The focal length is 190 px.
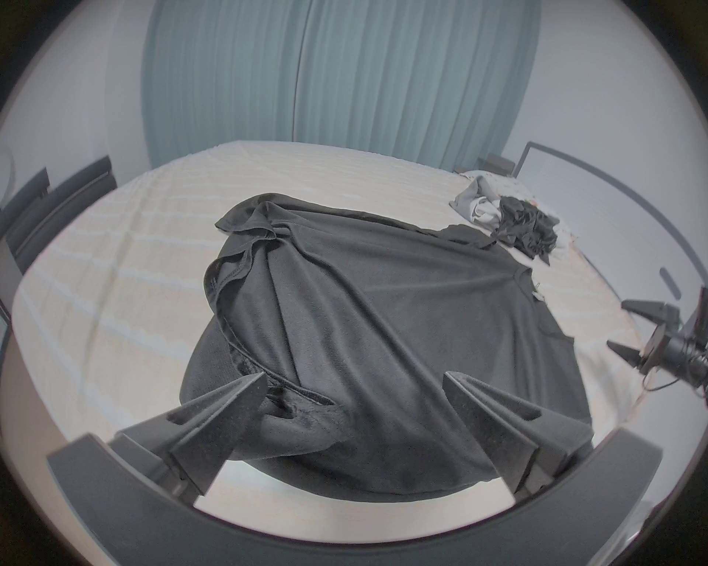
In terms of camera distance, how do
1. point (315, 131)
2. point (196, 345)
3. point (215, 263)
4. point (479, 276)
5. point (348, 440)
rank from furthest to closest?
point (315, 131) → point (479, 276) → point (215, 263) → point (196, 345) → point (348, 440)

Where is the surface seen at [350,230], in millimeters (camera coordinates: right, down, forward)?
(-3, -79, 282)

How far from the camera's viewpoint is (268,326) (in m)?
0.158

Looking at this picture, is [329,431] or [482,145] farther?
[482,145]

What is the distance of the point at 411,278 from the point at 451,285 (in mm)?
59

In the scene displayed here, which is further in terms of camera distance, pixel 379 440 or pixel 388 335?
pixel 388 335

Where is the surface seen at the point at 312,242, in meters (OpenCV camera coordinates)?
(-0.052, -0.053, 0.242)

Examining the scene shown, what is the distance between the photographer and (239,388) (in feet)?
0.239

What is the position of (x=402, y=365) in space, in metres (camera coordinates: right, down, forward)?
(0.043, 0.071, 0.153)

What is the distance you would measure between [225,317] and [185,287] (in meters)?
0.078

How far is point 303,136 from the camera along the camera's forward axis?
4.015 ft

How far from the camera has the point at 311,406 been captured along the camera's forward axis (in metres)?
0.118

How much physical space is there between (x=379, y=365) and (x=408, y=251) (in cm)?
16.9

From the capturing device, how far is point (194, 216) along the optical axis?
0.887ft

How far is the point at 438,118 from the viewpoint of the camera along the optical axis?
1.079m

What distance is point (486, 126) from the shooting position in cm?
108.2

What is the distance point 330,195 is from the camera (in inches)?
15.44

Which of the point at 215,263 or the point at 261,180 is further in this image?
the point at 261,180

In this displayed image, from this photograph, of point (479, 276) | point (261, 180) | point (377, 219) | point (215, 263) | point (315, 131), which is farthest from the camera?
point (315, 131)

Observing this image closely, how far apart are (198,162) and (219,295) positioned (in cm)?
77.1

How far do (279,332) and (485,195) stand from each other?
22.84 inches

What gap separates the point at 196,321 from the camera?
0.149 m

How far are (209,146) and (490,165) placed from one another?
7.826 feet
